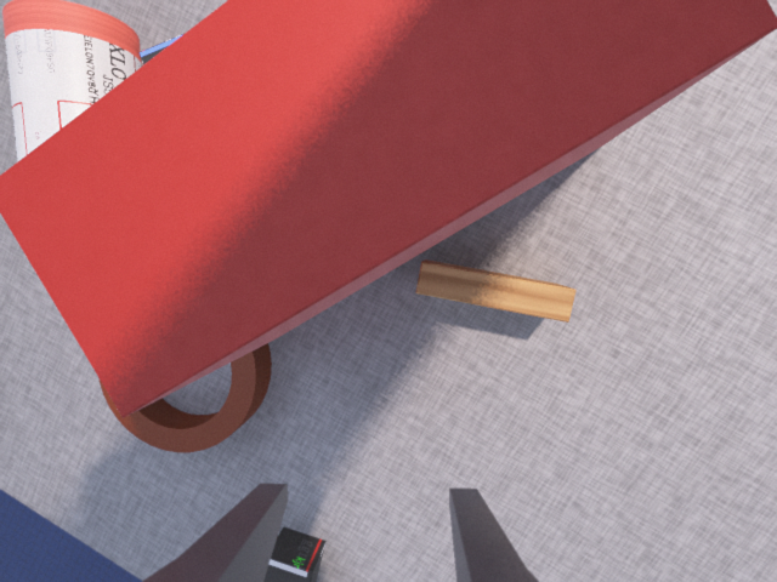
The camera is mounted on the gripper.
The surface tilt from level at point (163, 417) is 90°.
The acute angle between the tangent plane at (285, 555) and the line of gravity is 1°.
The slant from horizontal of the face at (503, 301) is 1°.
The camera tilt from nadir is 10°.
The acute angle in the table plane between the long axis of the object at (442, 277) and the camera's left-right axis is 10°.
